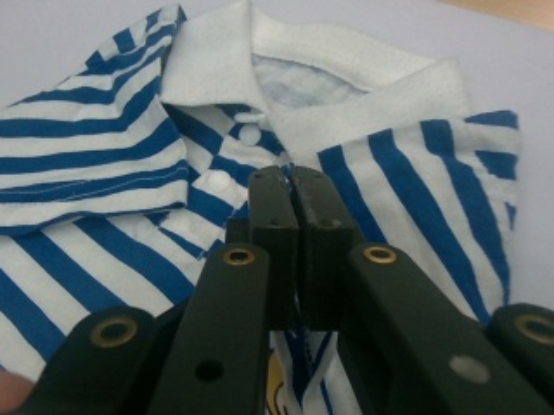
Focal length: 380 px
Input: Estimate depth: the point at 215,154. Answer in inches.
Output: About 5.9 in
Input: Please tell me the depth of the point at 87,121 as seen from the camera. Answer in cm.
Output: About 16.8 cm
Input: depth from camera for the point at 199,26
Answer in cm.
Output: About 17.9 cm
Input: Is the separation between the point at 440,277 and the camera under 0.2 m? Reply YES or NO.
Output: YES
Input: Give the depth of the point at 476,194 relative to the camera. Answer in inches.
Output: About 4.8 in
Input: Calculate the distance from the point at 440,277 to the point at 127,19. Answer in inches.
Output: About 8.4 in
